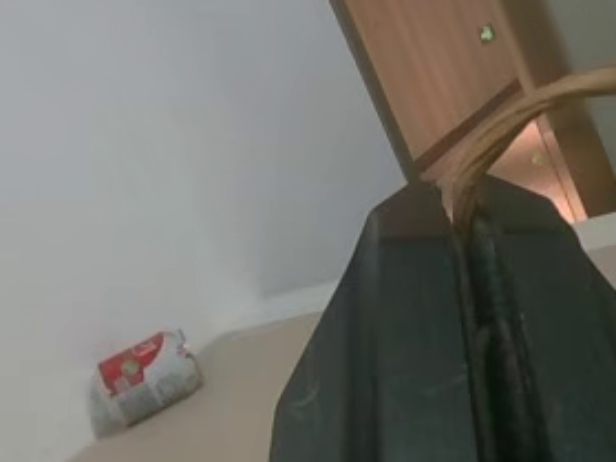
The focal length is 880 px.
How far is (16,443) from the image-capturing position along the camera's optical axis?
793 millimetres

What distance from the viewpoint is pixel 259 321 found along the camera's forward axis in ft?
3.202

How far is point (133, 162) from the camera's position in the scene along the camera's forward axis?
37.38 inches

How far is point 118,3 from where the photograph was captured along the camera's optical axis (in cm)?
98.1

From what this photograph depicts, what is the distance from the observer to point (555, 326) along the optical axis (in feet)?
0.220

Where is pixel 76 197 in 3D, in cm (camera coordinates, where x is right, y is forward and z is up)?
(-23.1, 88.8, 3.5)

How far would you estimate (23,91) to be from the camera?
869mm

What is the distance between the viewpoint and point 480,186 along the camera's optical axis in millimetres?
84

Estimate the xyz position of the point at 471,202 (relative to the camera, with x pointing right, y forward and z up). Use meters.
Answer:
(0.016, 0.082, 0.003)

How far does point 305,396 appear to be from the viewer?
6.9 centimetres

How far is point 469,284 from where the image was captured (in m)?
0.074
